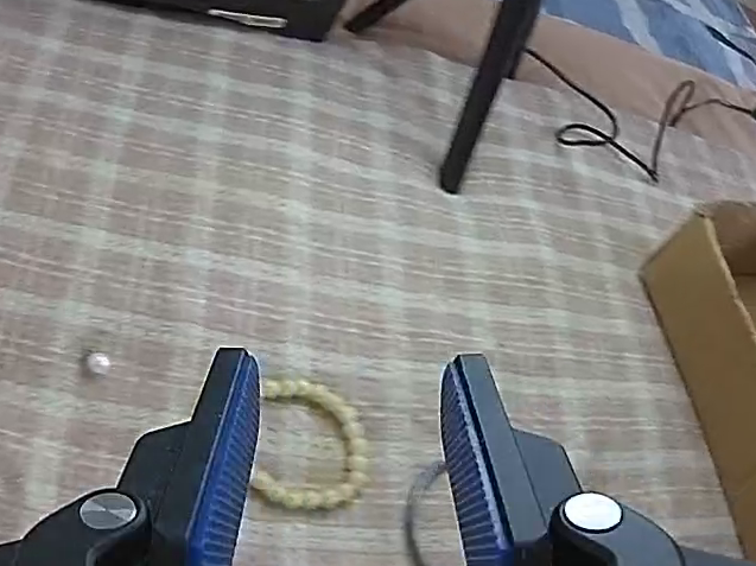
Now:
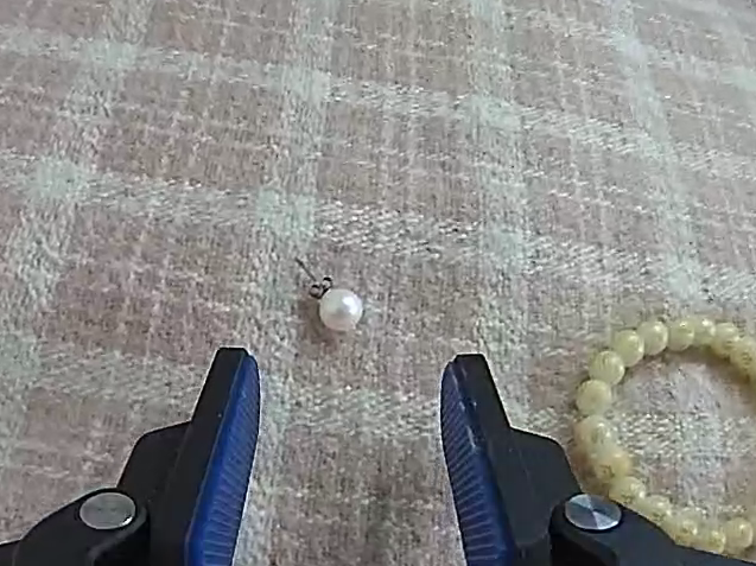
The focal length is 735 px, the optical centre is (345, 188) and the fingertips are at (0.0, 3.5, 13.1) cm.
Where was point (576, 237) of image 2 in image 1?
[232, 331]
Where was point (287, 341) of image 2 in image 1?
[74, 378]
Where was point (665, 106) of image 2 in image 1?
[313, 251]
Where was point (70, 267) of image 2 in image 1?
out of view
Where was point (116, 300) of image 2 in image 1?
out of view
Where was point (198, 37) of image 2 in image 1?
[34, 205]
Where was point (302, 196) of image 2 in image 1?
[84, 303]
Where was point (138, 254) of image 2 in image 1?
[1, 329]
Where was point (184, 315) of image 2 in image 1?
[23, 361]
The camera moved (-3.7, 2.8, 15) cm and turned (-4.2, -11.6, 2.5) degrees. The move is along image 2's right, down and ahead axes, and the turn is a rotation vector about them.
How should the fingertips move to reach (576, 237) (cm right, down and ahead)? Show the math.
Match in image 1: (232, 331)
Lens distortion: small
Corrected for the turn = (232, 331) rotated by (4.2, 11.6, -2.5) degrees = (387, 276)
Disparity in x = 387 - 576 = -189 px
Pixels from centre = 387 - 345 = 42 px
Depth = (focal length * move right - pixels from centre * move ahead) / disparity = (735 * (-3.7) - 42 * 15) / (-189) = (-2719.5 - 630) / (-189) = -3349.5 / (-189) = 17.7 cm
Right of the camera ≈ 5.8 cm
Down from the camera ≈ 1.2 cm
Offset = (right, down, depth) - fingertips = (5.8, 1.2, 17.7) - (0.0, 3.5, 13.1) = (5.8, -2.3, 4.6) cm
Is that point where the fingertips would close? no
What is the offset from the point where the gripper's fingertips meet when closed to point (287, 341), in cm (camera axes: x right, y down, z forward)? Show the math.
Match in image 1: (74, 378)
Lens distortion: too large to triangulate
Estimated depth ≈ 14.1 cm
Right of the camera = (x - centre x) * depth / focal length = (287 - 345) * 14.1 / 735 = -1.1 cm
Down from the camera = (y - centre y) * depth / focal length = (341 - 188) * 14.1 / 735 = 2.9 cm
Offset = (right, down, depth) - fingertips = (-1.1, 2.9, 14.1) - (0.0, 3.5, 13.1) = (-1.1, -0.6, 1.0) cm
Is that point where the fingertips would close? maybe
